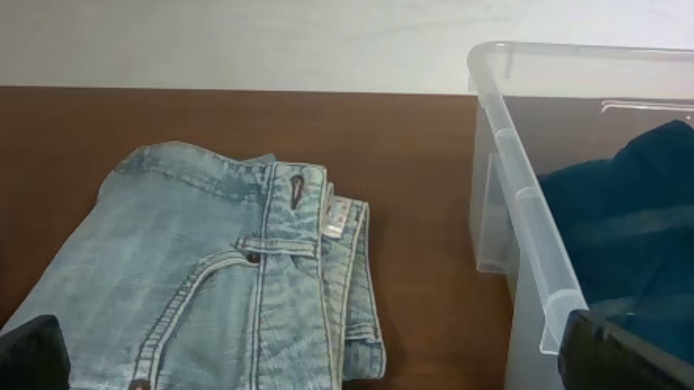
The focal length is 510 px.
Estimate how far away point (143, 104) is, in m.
0.61
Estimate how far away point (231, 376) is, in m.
0.24
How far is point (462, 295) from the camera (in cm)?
33.8
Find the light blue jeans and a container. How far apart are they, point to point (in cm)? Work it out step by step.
Light blue jeans: pixel (202, 292), depth ≈ 29.5 cm
Container: pixel (614, 91), depth ≈ 35.4 cm
Difference across the image ≈ 30.2 cm
Depth difference = 35.4 - 29.5 = 5.9 cm
Straight-line distance = √(difference across the image² + depth difference²) = √(30.2² + 5.9²) = 30.8 cm
